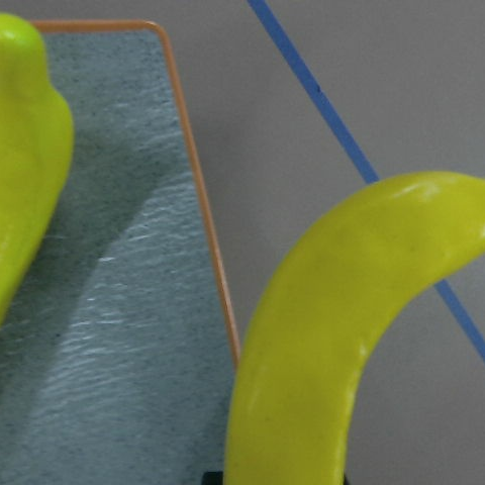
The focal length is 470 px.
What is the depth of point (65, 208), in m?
0.194
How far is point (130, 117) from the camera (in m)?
0.190
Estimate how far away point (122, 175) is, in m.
0.194
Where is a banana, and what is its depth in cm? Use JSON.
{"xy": [412, 227], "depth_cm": 13.3}
